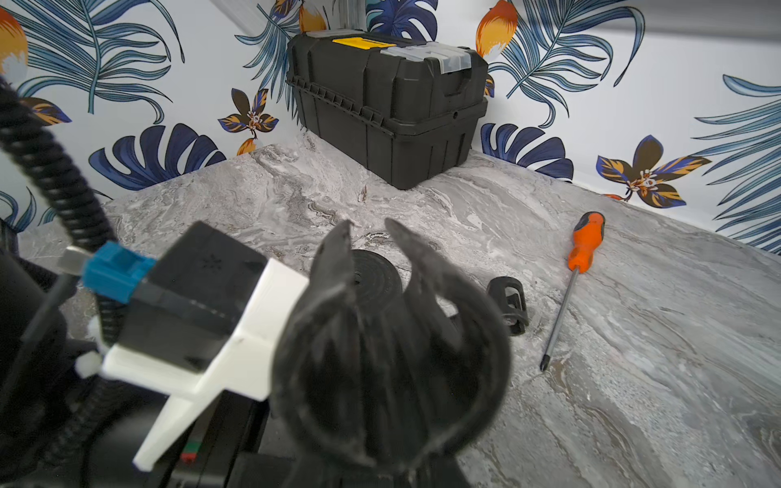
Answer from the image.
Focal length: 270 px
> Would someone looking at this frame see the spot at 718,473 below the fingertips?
yes
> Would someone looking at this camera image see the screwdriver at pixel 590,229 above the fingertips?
yes
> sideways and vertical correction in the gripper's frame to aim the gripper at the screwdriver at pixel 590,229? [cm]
right: 27.8 cm, down: 6.3 cm
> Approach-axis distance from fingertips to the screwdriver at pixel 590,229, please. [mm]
269 mm
